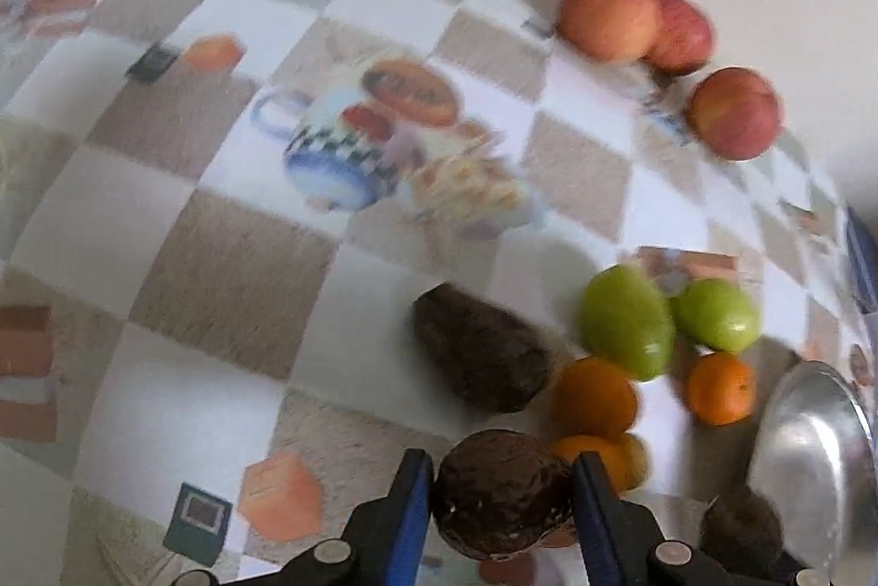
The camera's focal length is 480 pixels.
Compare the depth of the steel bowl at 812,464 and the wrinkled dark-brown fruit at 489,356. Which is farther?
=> I think the steel bowl.
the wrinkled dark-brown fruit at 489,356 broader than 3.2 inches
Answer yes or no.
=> no
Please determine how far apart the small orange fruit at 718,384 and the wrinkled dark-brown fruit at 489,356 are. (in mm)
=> Best guess: 132 millimetres.
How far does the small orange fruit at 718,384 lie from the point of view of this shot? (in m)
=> It's roughly 0.226 metres from the lens.
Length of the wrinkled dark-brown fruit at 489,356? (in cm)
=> About 5.5 centimetres.
